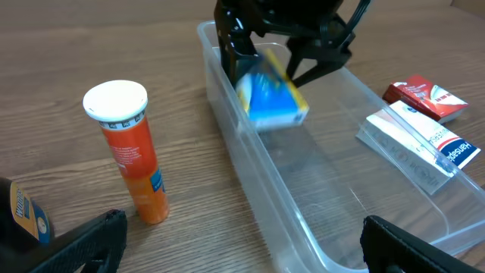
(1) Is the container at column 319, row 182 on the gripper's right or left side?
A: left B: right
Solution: B
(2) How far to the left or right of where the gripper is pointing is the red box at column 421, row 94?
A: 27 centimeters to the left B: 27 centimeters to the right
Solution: B
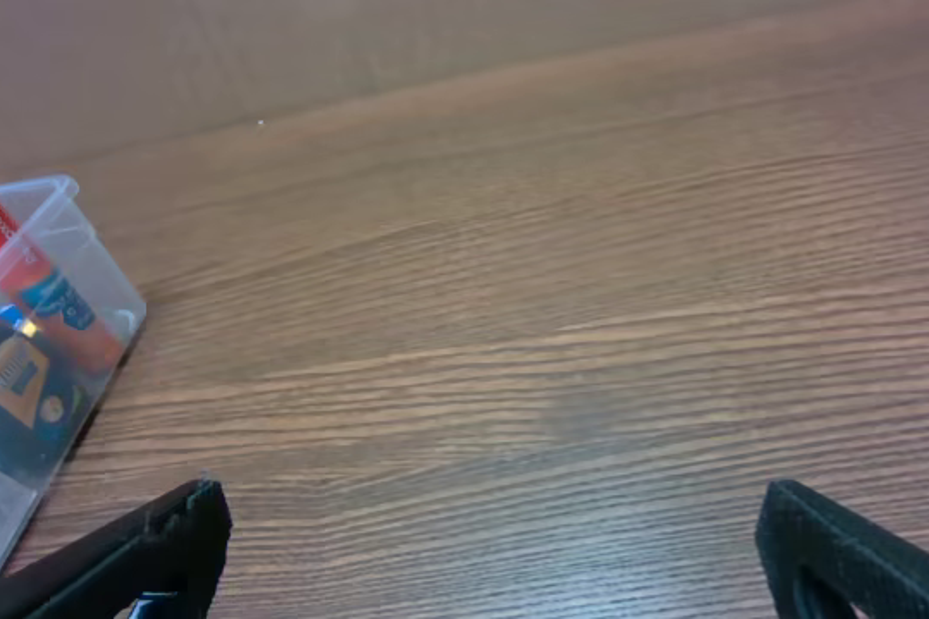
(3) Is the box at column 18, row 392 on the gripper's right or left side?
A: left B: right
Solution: A
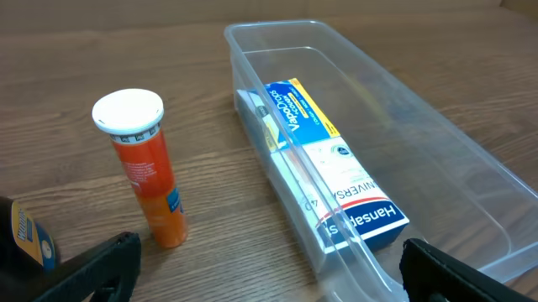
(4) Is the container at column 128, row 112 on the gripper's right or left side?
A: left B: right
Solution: A
